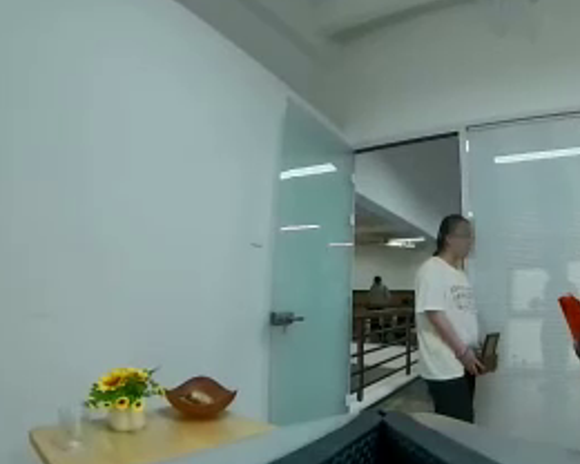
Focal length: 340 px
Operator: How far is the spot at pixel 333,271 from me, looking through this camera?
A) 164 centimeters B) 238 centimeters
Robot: B) 238 centimeters
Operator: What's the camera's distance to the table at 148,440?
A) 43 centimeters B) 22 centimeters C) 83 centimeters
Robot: C) 83 centimeters
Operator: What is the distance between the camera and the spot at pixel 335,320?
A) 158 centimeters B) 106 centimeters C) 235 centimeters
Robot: C) 235 centimeters
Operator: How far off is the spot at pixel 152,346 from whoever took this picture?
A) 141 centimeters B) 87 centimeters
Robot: A) 141 centimeters
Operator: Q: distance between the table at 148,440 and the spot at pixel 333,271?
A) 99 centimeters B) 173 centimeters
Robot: B) 173 centimeters
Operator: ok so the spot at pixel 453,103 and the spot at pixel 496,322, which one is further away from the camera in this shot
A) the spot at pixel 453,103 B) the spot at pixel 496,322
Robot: A) the spot at pixel 453,103
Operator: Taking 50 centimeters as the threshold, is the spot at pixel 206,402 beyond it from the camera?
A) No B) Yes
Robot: B) Yes
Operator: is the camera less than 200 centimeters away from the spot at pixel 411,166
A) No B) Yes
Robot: A) No
